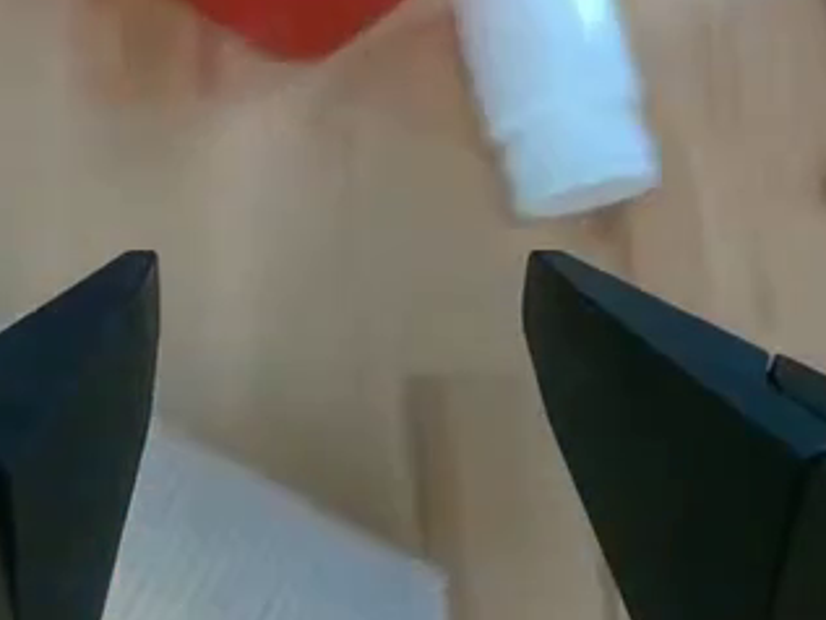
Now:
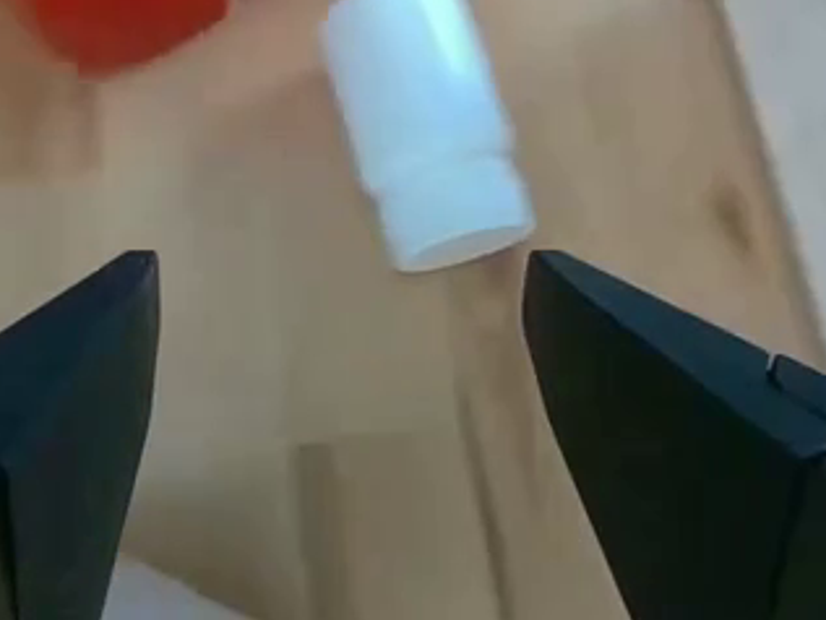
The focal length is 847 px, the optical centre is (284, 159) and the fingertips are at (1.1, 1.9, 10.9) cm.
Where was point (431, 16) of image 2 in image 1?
out of view
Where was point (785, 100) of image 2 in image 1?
out of view
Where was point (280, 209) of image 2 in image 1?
[398, 149]
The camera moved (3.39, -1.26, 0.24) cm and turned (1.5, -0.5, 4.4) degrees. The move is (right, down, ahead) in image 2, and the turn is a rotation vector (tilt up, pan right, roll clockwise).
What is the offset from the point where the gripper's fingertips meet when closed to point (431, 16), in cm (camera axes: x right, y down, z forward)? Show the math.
Match in image 1: out of view, so can't triangulate
Depth ~ 21.3 cm
Right of the camera = (x - centre x) * depth / focal length = (431 - 284) * 21.3 / 847 = 3.7 cm
Down from the camera = (y - centre y) * depth / focal length = (16 - 159) * 21.3 / 847 = -3.6 cm
From the fingertips = (right, down, depth) - fingertips = (3.7, -3.6, 21.3) - (1.1, 1.9, 10.9) = (2.6, -5.5, 10.4) cm
Between the fingers? no
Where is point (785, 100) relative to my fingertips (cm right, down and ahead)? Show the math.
Match in image 1: out of view, so can't triangulate
Depth ~ 22.8 cm
Right of the camera = (x - centre x) * depth / focal length = (785 - 284) * 22.8 / 847 = 13.5 cm
Down from the camera = (y - centre y) * depth / focal length = (100 - 159) * 22.8 / 847 = -1.6 cm
From the fingertips = (right, down, depth) - fingertips = (13.5, -1.6, 22.8) - (1.1, 1.9, 10.9) = (12.4, -3.5, 11.9) cm
Between the fingers? no
